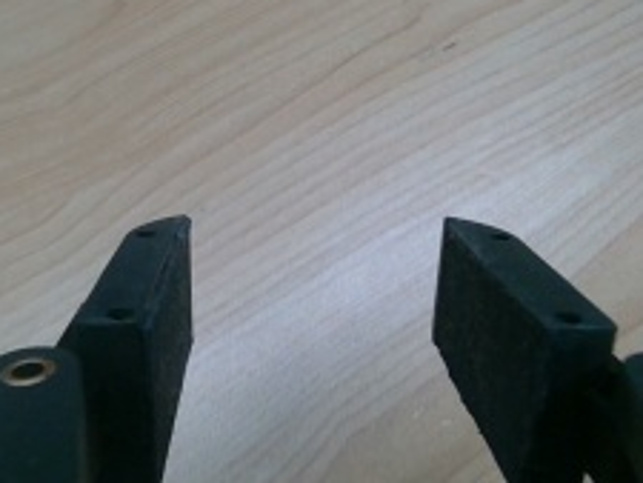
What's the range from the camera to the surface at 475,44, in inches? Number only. 9.6
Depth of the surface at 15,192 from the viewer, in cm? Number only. 20.9
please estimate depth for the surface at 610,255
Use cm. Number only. 19.0
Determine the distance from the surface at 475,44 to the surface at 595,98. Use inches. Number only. 1.9
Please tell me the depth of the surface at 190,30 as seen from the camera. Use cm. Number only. 25.5
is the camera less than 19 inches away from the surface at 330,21 Yes
